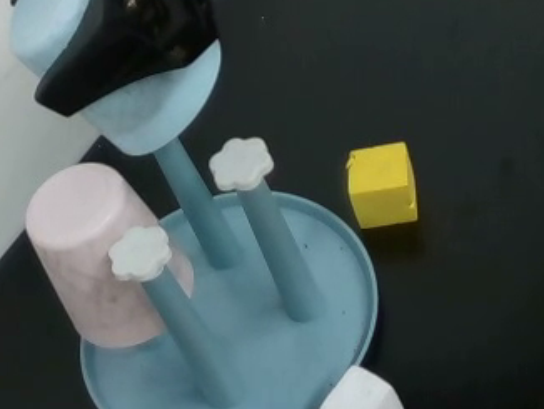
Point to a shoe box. I don't see any shoe box in this image.
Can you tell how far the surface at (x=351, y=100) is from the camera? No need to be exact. 750 mm.
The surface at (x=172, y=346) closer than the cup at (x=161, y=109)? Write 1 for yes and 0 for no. 0
